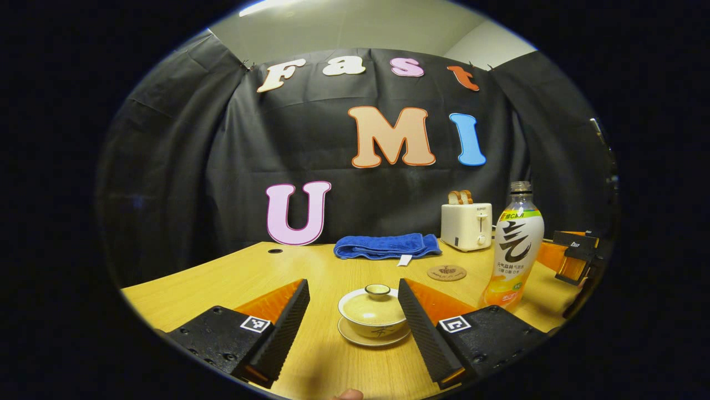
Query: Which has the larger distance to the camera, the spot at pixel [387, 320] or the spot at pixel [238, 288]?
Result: spot at pixel [238, 288]
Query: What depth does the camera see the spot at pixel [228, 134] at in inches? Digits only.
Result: 25.3
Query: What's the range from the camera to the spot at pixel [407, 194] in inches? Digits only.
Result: 25.8
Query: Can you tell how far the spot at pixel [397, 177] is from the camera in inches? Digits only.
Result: 25.8
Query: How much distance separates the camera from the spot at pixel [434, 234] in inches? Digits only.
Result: 25.2
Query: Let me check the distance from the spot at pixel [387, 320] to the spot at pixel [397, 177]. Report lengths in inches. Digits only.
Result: 23.6
